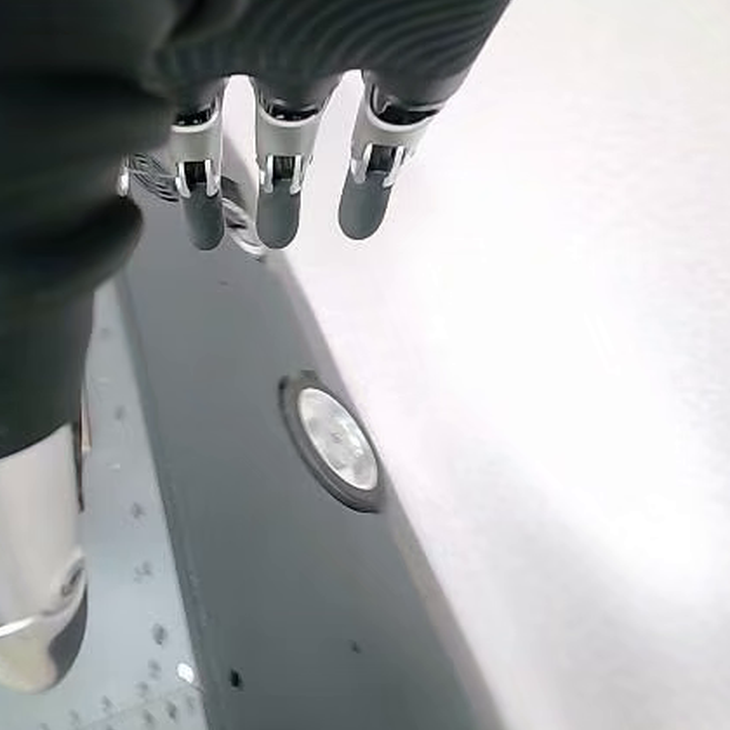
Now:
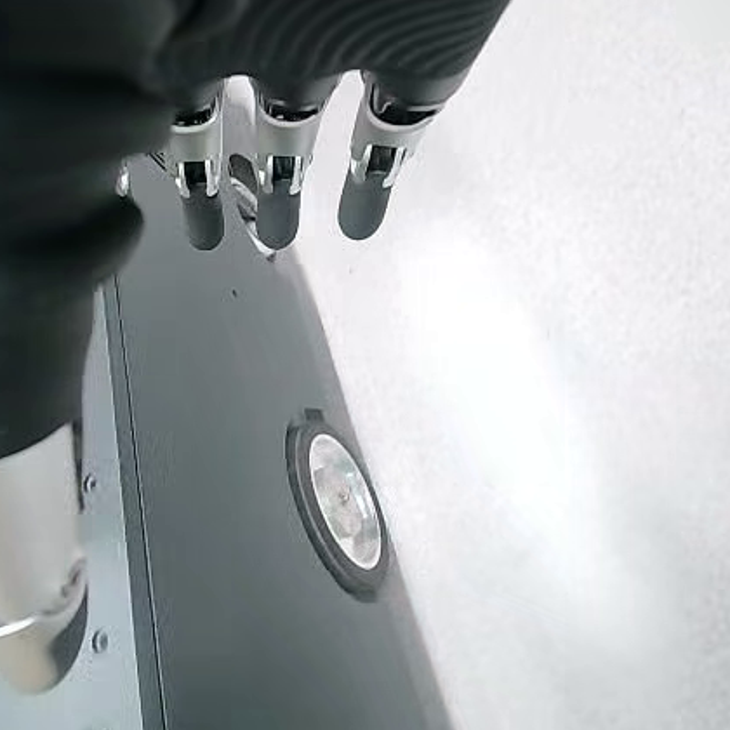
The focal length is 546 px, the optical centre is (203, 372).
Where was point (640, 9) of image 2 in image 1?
out of view
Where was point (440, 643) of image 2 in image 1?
[438, 549]
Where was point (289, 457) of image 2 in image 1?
[283, 406]
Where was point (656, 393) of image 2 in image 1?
[582, 309]
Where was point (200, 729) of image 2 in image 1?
[213, 561]
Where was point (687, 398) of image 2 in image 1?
[608, 309]
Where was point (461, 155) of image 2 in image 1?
hidden
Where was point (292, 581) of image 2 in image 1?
[289, 488]
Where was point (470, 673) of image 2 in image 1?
[464, 568]
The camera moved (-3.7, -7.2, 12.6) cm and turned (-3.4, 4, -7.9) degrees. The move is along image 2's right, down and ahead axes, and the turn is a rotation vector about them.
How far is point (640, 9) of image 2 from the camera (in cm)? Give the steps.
In image 1: out of view, so can't triangulate
Depth ≈ 64.5 cm
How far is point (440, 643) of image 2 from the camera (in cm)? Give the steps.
In image 1: (438, 549)
Lens distortion: small
With the camera's turn undone = (438, 549) rotated by (3.4, -4, 7.9) degrees = (367, 536)
Disparity in y = 536 - 643 = -107 px
Pixels from centre = 536 - 372 = 164 px
Depth = (focal length × move down - pixels from centre × move ahead) / disparity = (546 × (-7.2) - 164 × 12.6) / (-107) = (-3931.2 - 2066.4) / (-107) = -5997.6 / (-107) = 56.1 cm
